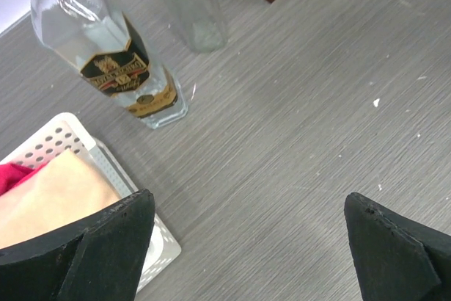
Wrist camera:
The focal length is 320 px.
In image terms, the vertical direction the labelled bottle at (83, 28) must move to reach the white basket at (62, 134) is down.
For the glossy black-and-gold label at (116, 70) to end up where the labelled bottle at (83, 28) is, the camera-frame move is 5 millimetres left, 21 millimetres up and 50 millimetres back.
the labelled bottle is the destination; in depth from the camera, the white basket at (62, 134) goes closer
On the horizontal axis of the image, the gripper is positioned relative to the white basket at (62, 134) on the right.
